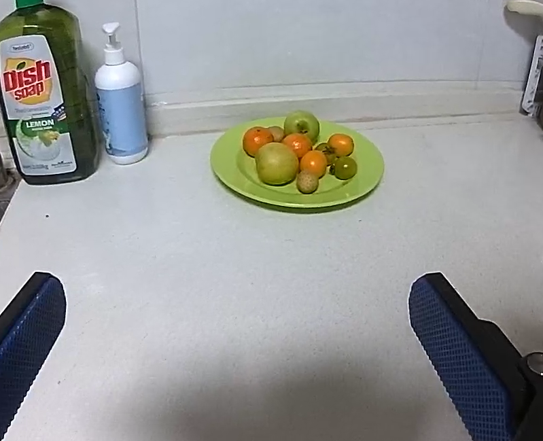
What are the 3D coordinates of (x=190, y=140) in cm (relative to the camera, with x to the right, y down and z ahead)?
(-12.0, -11.8, 60.2)

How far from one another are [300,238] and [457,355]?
35.1cm

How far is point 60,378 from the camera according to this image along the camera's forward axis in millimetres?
287

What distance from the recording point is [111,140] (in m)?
0.515

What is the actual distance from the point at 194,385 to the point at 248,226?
197 mm

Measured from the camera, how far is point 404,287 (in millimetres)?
385

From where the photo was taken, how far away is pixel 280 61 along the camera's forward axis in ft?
1.955

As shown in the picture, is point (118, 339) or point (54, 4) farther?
point (54, 4)

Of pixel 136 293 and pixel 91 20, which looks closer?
pixel 136 293

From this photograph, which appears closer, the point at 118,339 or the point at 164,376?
the point at 164,376

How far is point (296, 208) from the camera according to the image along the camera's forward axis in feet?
1.570

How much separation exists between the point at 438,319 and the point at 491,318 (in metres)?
0.306

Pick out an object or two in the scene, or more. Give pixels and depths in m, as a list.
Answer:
- bare white counter [242,308]: 0.363 m

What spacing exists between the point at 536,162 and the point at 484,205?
19.6 cm

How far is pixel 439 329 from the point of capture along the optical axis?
3.93 inches

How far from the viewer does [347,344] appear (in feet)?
1.096

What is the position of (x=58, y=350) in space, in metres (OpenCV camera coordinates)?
(-0.175, 0.116, 0.308)

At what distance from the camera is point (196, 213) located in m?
0.467
